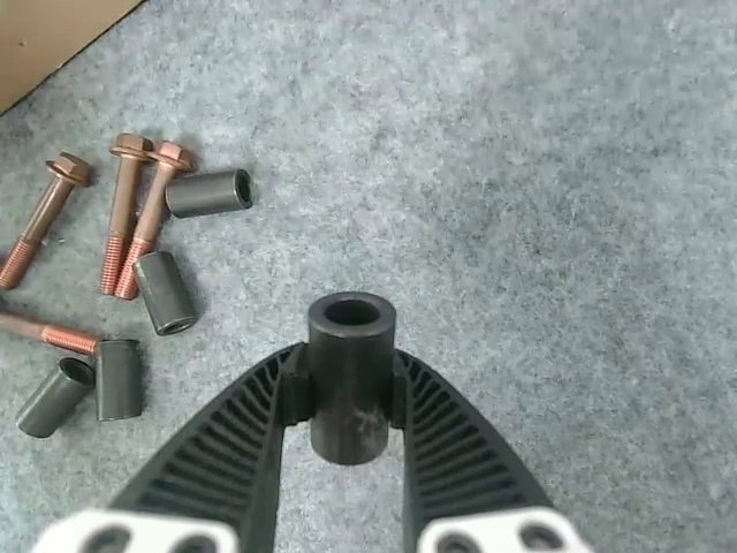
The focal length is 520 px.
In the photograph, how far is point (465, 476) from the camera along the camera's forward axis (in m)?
0.088

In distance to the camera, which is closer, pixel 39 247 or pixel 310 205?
pixel 310 205

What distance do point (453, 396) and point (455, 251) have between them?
109mm

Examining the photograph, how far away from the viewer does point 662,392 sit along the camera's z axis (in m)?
0.188

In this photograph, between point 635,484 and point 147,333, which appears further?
point 147,333

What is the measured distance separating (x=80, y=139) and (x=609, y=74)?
249mm

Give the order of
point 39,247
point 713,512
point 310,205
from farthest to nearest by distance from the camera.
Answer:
point 39,247 → point 310,205 → point 713,512

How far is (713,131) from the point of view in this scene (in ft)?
0.636

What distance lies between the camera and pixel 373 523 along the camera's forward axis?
20.6 centimetres

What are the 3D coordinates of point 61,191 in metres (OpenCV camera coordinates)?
(-0.151, -0.040, 0.248)

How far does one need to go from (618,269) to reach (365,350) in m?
0.126

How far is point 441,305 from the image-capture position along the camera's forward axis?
0.690 ft

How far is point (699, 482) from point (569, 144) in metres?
0.131

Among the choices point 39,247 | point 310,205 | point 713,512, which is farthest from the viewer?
point 39,247

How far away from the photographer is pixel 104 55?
0.875ft

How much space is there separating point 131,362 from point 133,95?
13.2cm

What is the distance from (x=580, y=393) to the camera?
0.637 feet

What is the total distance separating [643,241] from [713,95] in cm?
6.1

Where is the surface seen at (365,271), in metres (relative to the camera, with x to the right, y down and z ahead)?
(-0.006, -0.002, 0.219)

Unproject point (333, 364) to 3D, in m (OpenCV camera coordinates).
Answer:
(-0.010, 0.020, 0.115)

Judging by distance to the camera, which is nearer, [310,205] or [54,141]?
[310,205]

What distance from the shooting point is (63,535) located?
0.230 ft

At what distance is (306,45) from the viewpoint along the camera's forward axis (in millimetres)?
239
